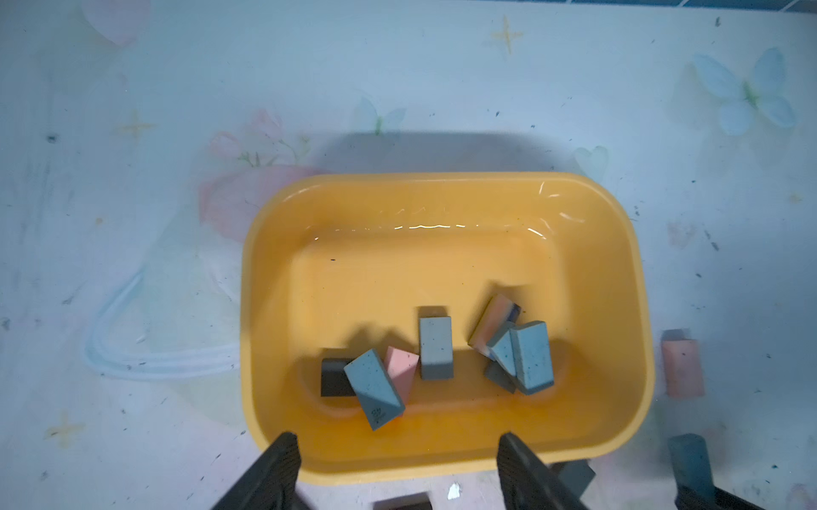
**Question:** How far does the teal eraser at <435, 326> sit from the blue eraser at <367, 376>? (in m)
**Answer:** approx 0.059 m

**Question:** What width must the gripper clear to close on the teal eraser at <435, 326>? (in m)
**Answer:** I'd put it at 0.024 m.

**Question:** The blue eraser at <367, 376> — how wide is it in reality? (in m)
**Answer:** Around 0.026 m across.

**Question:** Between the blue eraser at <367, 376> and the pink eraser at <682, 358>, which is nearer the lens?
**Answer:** I'd say the blue eraser.

